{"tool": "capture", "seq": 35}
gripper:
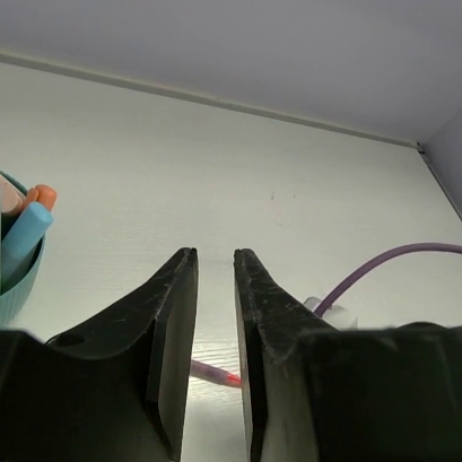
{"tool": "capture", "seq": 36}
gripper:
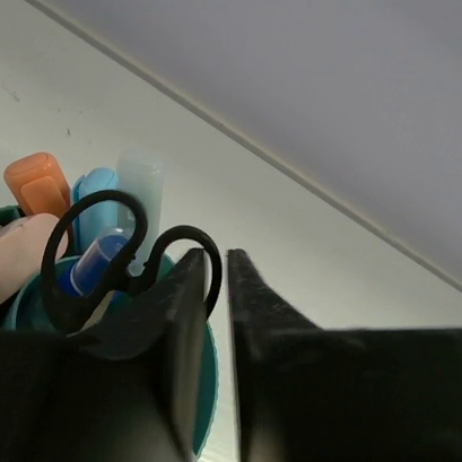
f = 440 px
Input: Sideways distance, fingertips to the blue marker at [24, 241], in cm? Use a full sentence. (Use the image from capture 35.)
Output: The side-to-side move that centers the gripper on the blue marker at [24, 241] is 15.3 cm left.
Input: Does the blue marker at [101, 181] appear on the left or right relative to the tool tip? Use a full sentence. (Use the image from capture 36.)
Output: Relative to the end effector, the blue marker at [101, 181] falls on the left.
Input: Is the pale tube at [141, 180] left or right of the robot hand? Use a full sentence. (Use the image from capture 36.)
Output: Horizontally, the pale tube at [141, 180] is offset from the gripper to the left.
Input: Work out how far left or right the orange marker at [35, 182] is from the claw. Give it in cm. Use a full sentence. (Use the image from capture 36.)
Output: The lateral offset of the orange marker at [35, 182] from the gripper fingertips is 8.0 cm left.
